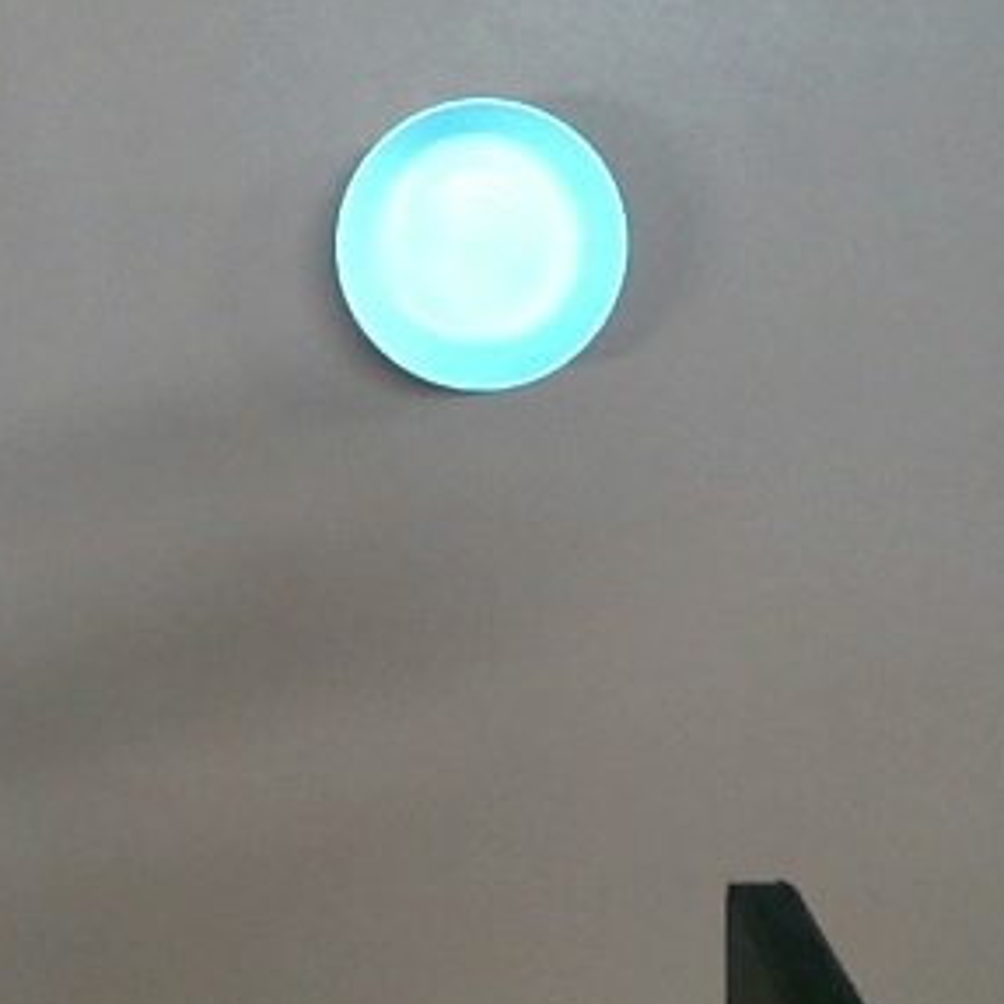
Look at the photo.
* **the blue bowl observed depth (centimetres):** 60
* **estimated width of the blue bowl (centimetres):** 12
